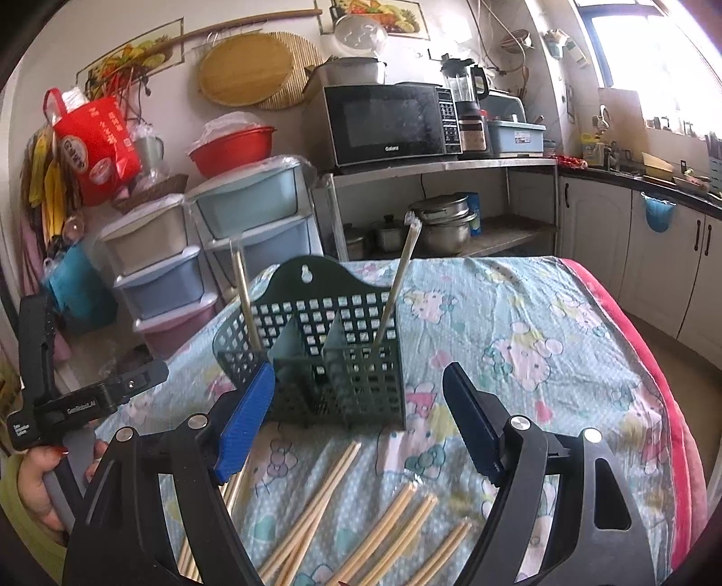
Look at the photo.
Find the depth of the spot at 367,457. A rough figure will do.
Depth: 224 mm.
nearer the camera? the spot at 446,431 or the spot at 386,493
The spot at 386,493, it seems.
More than 900 mm between the camera and the spot at 482,333?
Nope.
Which is farther from the spot the photo was taken from, the spot at 139,302 or the spot at 378,470?
It would be the spot at 139,302.
